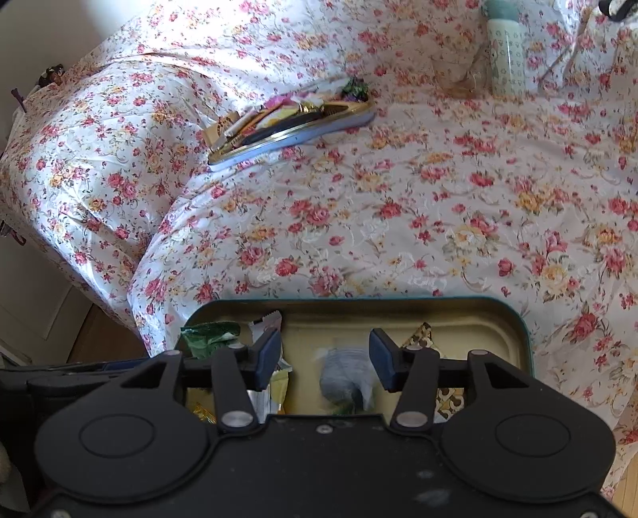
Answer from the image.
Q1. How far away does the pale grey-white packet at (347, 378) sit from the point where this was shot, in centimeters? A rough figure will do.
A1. 21 centimeters

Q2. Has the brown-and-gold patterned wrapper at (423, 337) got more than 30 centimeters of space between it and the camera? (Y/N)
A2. N

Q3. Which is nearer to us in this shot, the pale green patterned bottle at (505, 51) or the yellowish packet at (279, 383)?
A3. The yellowish packet

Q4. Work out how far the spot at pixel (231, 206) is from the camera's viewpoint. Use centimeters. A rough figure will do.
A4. 40 centimeters

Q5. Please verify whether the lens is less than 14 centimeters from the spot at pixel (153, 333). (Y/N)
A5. N

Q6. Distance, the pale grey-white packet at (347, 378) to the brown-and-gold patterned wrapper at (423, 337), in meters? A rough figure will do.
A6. 0.07 meters

